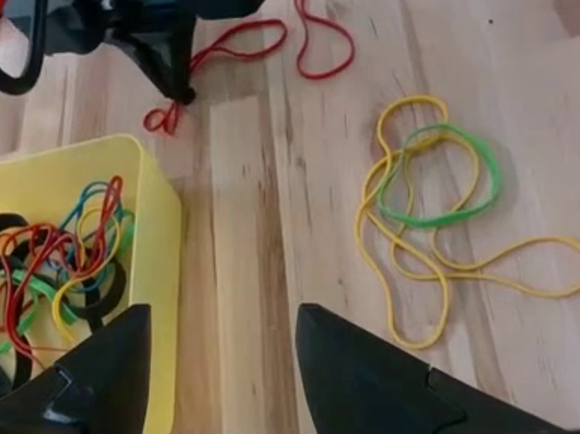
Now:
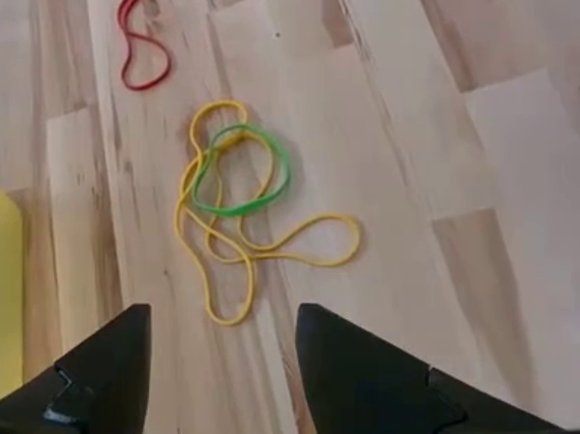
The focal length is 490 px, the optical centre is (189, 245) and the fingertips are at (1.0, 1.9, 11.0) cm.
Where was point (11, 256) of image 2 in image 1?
[169, 247]
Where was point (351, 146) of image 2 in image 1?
out of view
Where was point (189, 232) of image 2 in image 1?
[371, 240]
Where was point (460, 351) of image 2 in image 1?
out of view
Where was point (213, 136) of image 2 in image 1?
[405, 135]
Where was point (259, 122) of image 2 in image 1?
[463, 123]
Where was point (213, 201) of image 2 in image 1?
[401, 208]
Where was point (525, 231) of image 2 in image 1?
out of view
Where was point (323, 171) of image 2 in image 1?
[544, 185]
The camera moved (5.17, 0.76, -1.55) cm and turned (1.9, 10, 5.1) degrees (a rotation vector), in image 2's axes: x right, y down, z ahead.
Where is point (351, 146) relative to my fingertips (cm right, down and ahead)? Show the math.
Same point in image 1: out of view, so can't triangulate
Estimated depth ≈ 28.3 cm
Right of the camera = (x - centre x) * depth / focal length = (351 - 189) * 28.3 / 490 = 9.4 cm
Down from the camera = (y - centre y) * depth / focal length = (146 - 245) * 28.3 / 490 = -5.7 cm
Offset = (right, down, depth) - fingertips = (9.4, -5.7, 28.3) - (1.0, 1.9, 11.0) = (8.4, -7.6, 17.3) cm
Between the fingers? no
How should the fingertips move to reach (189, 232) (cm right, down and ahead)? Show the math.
Same point in image 1: (371, 240)
Lens distortion: small
With the camera's turn undone = (371, 240) rotated by (-1.9, -10, -5.1) degrees = (278, 244)
Disparity in x = 278 - 189 = 89 px
Pixels from centre = 278 - 189 = 89 px
Depth = (focal length * move right - pixels from centre * move ahead) / disparity = (490 * 5.17 - 89 * (-1.55)) / 89 = (2533.3 - (-137.95)) / 89 = 2671.25 / 89 = 30.0 cm
Right of the camera = (x - centre x) * depth / focal length = (189 - 189) * 30.0 / 490 = 0.0 cm
Down from the camera = (y - centre y) * depth / focal length = (232 - 245) * 30.0 / 490 = -0.8 cm
Offset = (right, down, depth) - fingertips = (0.0, -0.8, 30.0) - (1.0, 1.9, 11.0) = (-1.0, -2.7, 19.0) cm
Between the fingers? no
